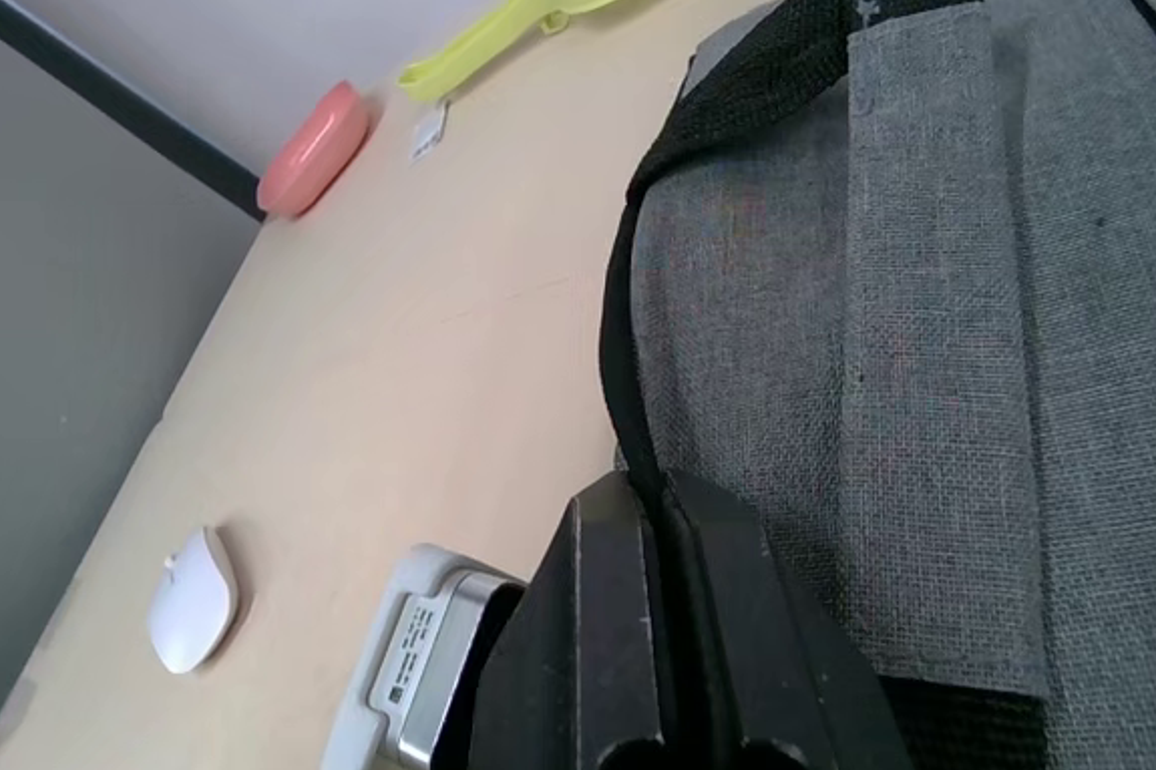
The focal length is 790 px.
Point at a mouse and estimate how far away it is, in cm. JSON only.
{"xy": [196, 602], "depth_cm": 43.8}
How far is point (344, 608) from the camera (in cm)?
34.2
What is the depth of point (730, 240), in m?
0.13
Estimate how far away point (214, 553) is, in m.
0.45
